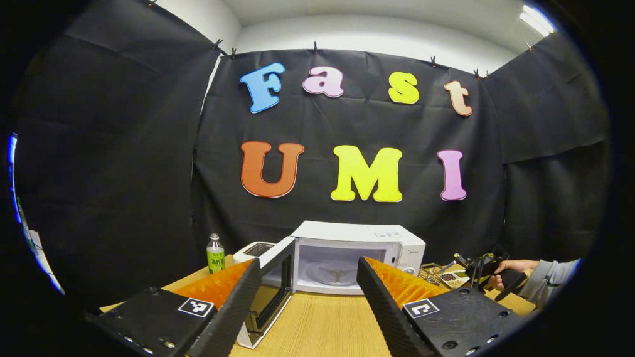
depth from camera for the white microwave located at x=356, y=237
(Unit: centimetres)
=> 57.6 centimetres
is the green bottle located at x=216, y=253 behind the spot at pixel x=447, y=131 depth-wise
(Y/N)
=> N
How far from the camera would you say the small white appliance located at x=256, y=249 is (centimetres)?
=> 59.8 centimetres
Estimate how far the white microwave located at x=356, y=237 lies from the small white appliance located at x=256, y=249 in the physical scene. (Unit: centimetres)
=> 32.2 centimetres
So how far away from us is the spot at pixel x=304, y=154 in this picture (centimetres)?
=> 96.8 centimetres
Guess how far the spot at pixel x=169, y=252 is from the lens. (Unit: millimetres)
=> 734 millimetres
